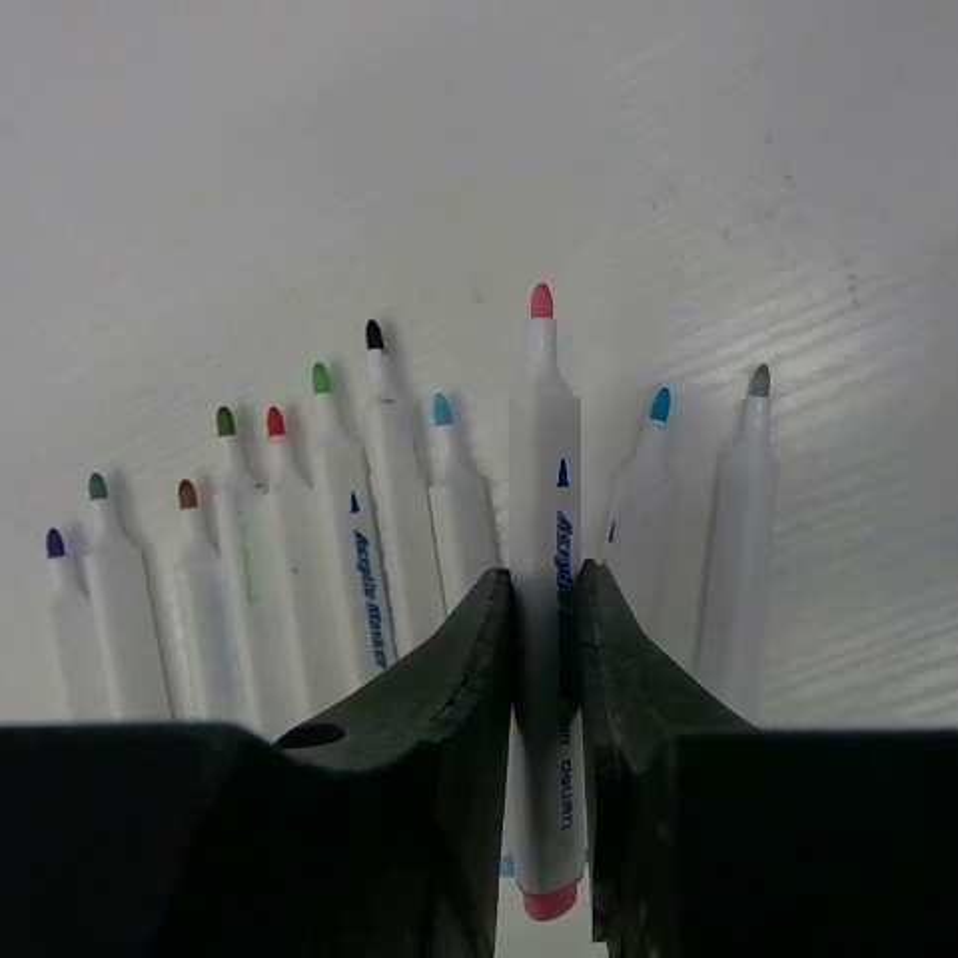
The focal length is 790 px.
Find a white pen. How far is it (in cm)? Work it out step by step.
Location: (739, 557)
Endpoints: (711, 537), (771, 544)
Size in pixels = sqrt((771 - 711)^2 + (544 - 537)^2) = 60 px
Real size ≈ 1.3 cm
Depth = focal length * real size / size in pixels = 790 * 1.3 / 60 = 17.1 cm
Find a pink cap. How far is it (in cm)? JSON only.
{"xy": [547, 907], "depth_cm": 13.3}
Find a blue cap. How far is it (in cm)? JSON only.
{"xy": [442, 414], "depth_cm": 18.3}
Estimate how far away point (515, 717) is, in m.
0.132
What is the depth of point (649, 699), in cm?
8.5
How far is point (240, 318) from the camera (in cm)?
19.1
